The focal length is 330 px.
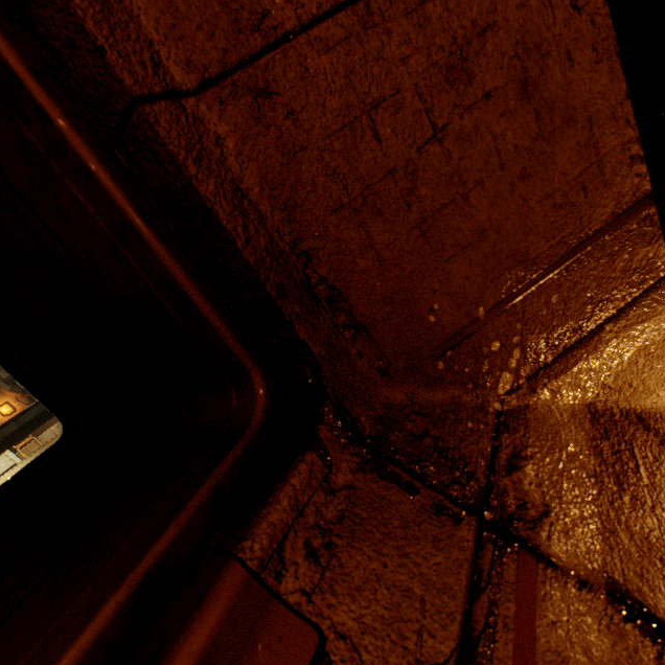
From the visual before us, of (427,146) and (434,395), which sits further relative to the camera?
(434,395)

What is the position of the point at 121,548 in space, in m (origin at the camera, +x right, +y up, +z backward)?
(-0.32, -0.33, -0.51)

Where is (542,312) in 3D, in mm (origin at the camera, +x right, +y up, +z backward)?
(501, 48, -797)

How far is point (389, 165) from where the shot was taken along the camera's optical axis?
0.64m

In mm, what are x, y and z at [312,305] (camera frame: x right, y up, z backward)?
(-38, 50, -633)

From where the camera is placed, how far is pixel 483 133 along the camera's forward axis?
2.20 ft

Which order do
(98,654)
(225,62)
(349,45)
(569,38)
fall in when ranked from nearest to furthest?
(98,654) < (225,62) < (349,45) < (569,38)

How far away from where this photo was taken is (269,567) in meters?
0.45

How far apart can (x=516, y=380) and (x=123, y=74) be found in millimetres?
945

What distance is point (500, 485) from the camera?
654 millimetres

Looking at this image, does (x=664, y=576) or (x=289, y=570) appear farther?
(x=664, y=576)

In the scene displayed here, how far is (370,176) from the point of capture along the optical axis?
63 centimetres

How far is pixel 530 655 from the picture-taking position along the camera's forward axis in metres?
0.48

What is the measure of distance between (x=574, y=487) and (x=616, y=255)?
0.56 m

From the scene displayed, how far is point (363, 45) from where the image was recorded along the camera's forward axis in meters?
0.58

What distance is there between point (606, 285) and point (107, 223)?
110 centimetres

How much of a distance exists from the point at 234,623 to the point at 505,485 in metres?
0.53

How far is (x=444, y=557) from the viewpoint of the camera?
1.77ft

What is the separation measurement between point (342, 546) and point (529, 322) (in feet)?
2.10

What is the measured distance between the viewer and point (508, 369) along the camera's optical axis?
808 mm

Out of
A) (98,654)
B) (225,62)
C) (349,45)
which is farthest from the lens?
(349,45)

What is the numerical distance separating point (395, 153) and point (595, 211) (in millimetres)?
511
